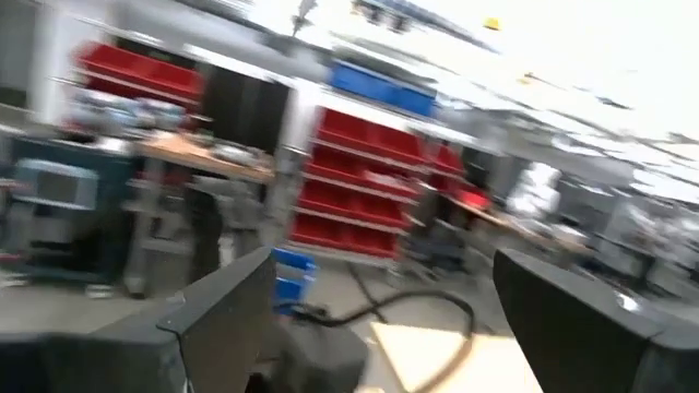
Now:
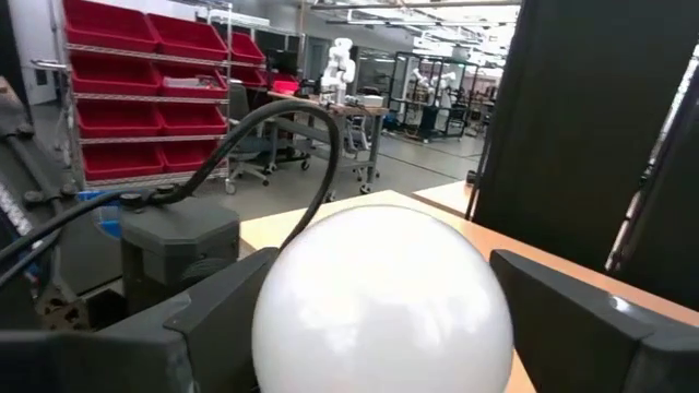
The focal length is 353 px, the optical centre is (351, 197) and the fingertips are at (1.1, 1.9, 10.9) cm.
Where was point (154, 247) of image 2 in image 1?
[302, 364]
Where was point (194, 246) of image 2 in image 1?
[328, 373]
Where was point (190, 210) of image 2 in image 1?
[335, 340]
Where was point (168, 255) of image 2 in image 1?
[308, 375]
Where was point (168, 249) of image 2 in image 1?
[310, 370]
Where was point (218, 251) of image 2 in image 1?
[343, 384]
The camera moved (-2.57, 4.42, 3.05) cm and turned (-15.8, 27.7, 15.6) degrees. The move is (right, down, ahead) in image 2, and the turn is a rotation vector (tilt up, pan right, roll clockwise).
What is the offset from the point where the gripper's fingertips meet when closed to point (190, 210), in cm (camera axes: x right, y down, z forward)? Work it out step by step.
In image 1: (335, 340)
Lens distortion: small
Without the rotation = (335, 340) rotated by (15.8, -27.7, -15.6) degrees = (186, 269)
Shift in y = 269 - 210 = 59 px
Pixels from centre = 269 - 197 = 72 px
Depth = (focal length · move down - pixels from centre · move ahead) / shift = (353 · 4.42 - 72 · 3.05) / 59 = (1560.26 - 219.6) / 59 = 1340.66 / 59 = 22.7 cm
Right of the camera = (x - centre x) · depth / focal length = (190 - 351) · 22.7 / 353 = -10.4 cm
Down from the camera = (y - centre y) · depth / focal length = (210 - 197) · 22.7 / 353 = 0.8 cm
Offset = (right, down, depth) - fingertips = (-10.4, 0.8, 22.7) - (1.1, 1.9, 10.9) = (-11.5, -1.1, 11.8) cm
Between the fingers? no
